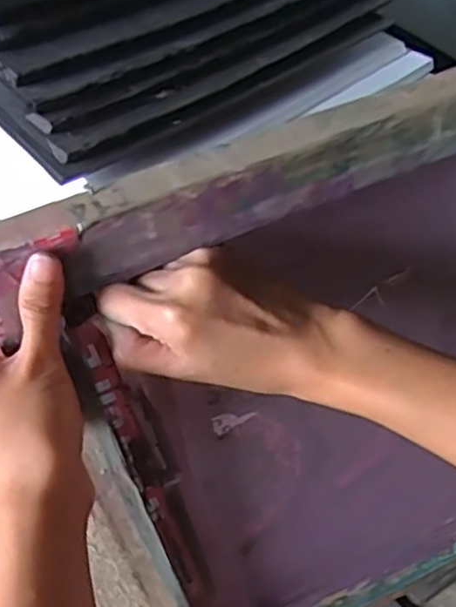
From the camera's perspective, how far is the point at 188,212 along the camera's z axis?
12.99 inches

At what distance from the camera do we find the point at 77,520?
289mm

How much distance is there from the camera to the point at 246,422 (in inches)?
18.36

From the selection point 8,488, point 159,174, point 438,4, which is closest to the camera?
point 8,488

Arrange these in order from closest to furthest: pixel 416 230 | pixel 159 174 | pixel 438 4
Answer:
pixel 159 174, pixel 416 230, pixel 438 4

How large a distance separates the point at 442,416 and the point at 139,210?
16.4 centimetres

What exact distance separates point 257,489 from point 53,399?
25.3cm

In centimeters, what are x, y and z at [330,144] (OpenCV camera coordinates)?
(5.0, -7.6, 34.1)

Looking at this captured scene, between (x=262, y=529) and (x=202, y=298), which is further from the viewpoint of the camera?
(x=262, y=529)

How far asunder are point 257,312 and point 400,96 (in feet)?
0.47

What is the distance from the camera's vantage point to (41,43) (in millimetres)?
443

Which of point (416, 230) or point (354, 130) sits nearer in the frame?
point (354, 130)

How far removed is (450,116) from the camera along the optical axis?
36.2 centimetres

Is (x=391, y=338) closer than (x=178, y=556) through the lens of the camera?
Yes

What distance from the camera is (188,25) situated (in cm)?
47.6

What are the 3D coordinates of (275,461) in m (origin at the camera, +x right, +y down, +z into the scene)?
(0.035, 0.118, 0.501)

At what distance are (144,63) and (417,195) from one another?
0.19m

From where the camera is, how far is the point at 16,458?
0.916ft

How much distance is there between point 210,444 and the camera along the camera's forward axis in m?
0.46

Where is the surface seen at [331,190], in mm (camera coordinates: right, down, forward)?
(52, -56, 352)

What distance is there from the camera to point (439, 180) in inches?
16.71

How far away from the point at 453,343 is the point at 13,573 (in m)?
0.35

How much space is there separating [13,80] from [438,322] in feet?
1.03
